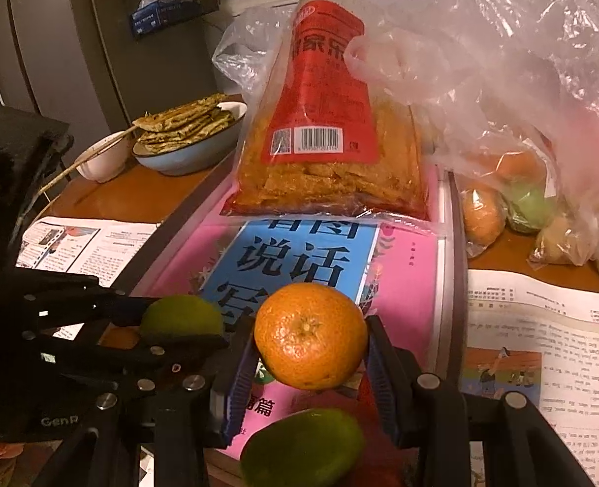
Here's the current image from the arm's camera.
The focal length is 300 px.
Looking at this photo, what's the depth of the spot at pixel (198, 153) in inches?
14.0 in
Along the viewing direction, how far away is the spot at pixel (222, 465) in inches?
4.9 in
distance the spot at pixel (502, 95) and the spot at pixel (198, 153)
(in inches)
13.2 in
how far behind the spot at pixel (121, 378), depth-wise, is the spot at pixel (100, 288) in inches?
2.4 in
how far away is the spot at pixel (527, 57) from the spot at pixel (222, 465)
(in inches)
11.6 in
